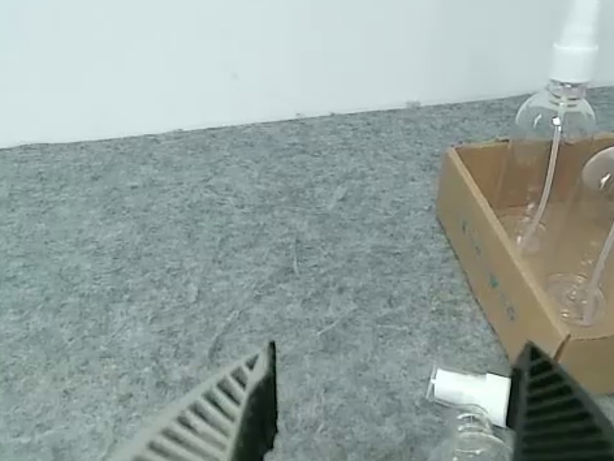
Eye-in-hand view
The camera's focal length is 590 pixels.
Between the spot at 552,121 and the spot at 510,163, how far is it? Report lengths in millimetres. Format: JSON -> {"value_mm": 50}
How far is the spot at 510,163 from where the picture was taken? Report lengths in millimetres. Format: JSON -> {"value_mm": 330}
How far from the camera would you say the spot at 103,267 is? Report lengths in millimetres. Format: JSON -> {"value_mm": 315}
